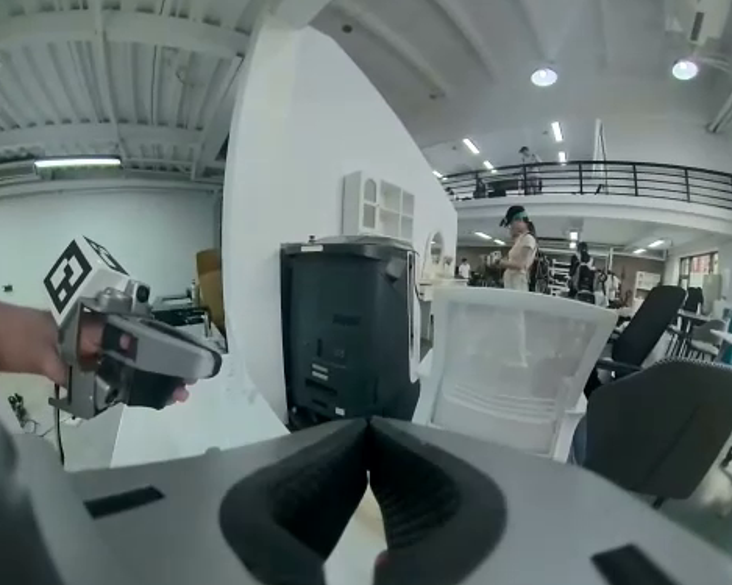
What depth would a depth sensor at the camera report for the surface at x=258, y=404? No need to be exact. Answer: ~67 centimeters
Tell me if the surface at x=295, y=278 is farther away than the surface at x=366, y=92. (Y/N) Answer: N
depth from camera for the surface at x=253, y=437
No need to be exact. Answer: ~55 centimeters
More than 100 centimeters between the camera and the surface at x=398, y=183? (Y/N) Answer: Y
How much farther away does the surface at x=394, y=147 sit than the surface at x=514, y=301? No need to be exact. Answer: ~238 centimeters
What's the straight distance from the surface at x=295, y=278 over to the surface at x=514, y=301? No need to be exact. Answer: ~93 centimeters
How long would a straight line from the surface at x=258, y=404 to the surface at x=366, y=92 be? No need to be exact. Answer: ~331 centimeters
